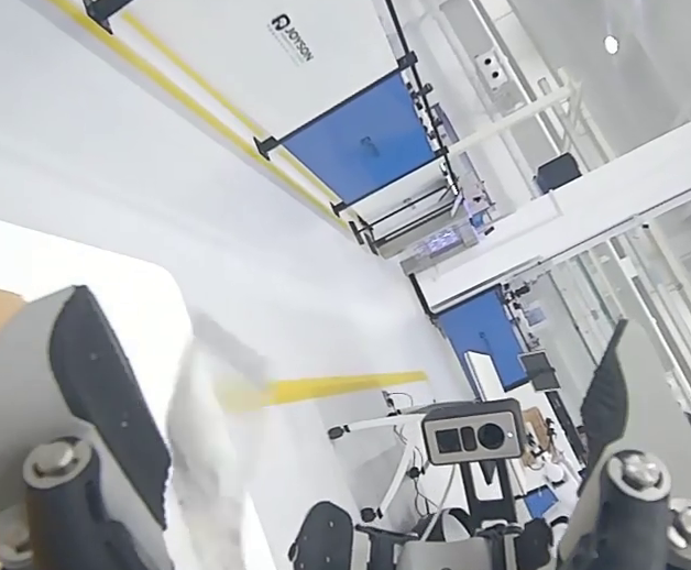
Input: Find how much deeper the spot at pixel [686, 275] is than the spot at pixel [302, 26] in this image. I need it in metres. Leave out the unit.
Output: 3.48
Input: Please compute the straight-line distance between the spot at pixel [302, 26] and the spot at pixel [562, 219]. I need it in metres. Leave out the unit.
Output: 3.67
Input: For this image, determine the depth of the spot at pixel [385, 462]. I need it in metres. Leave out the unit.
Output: 2.99
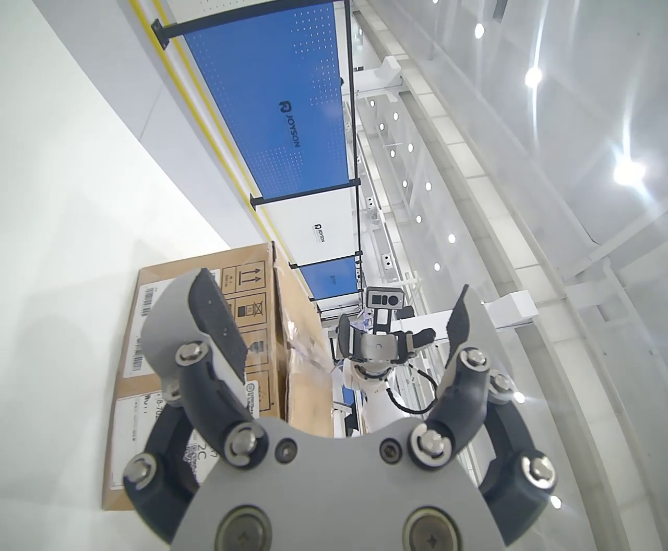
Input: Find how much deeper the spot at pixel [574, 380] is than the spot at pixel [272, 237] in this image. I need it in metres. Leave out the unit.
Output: 0.73
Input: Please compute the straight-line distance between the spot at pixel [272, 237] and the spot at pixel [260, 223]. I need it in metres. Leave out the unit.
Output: 0.38
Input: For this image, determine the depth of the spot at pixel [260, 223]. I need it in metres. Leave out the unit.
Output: 2.85
